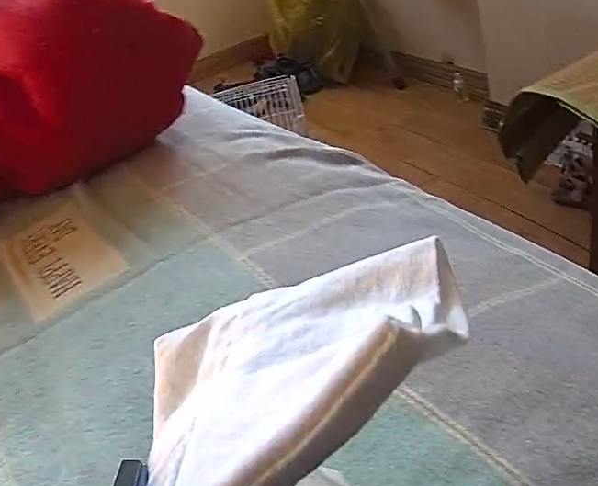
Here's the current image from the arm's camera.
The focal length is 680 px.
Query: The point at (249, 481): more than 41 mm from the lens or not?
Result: yes
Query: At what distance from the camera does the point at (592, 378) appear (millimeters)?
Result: Around 305 mm.
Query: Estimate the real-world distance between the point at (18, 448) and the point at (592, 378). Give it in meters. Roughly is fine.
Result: Looks like 0.30 m.
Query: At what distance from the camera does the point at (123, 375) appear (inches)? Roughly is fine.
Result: Maybe 14 in.
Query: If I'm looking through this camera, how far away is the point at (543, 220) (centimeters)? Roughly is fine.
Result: Looks like 134 cm.
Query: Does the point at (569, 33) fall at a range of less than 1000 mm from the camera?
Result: no
